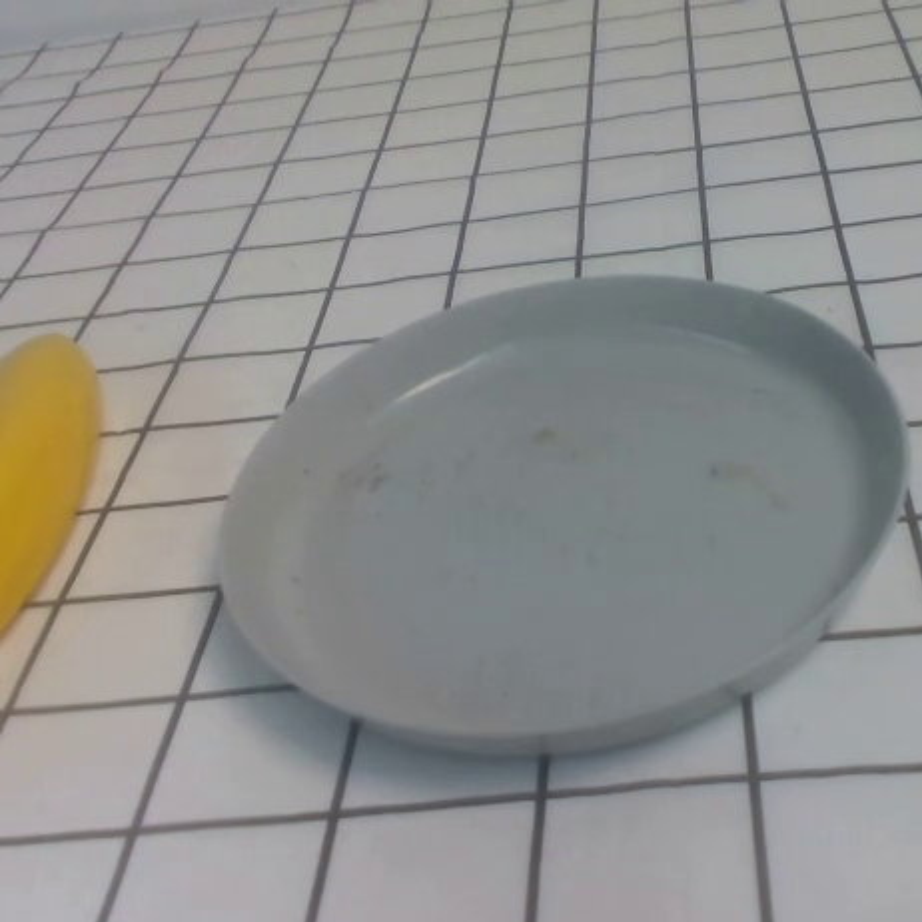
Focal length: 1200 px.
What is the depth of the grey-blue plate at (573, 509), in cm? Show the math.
Actual size ≈ 18.3 cm
Edge pixels: (221, 554), (904, 478)
Size in the image = √((904 − 221)² + (554 − 478)²) = 687 px
Depth = focal length × actual size ÷ size in the image = 1200 × 18.3 ÷ 687 = 32.0 cm
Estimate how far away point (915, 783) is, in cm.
26.4
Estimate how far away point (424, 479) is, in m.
0.358
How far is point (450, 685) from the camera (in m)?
0.297
